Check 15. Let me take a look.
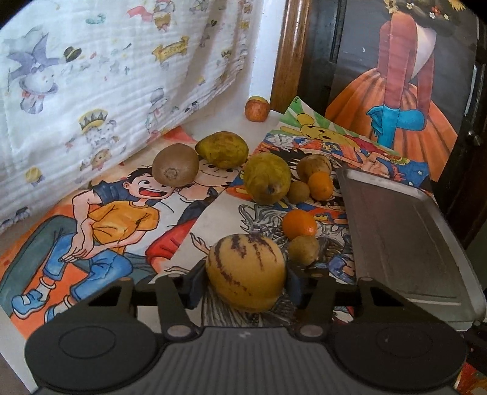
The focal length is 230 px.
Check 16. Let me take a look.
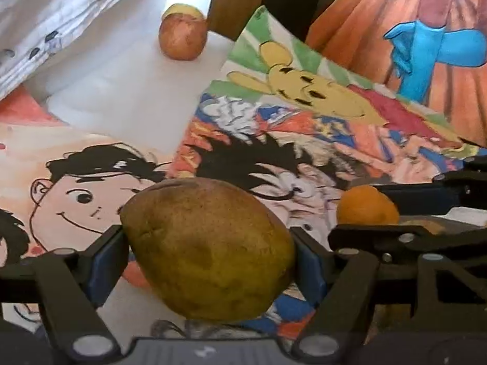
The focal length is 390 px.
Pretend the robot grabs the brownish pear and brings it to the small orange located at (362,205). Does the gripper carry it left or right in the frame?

right

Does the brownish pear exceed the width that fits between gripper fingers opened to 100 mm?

no

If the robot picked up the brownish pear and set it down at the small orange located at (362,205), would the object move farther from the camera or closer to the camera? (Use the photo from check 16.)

farther

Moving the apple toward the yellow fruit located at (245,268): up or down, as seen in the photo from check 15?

down

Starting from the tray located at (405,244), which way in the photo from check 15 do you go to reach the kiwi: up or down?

up

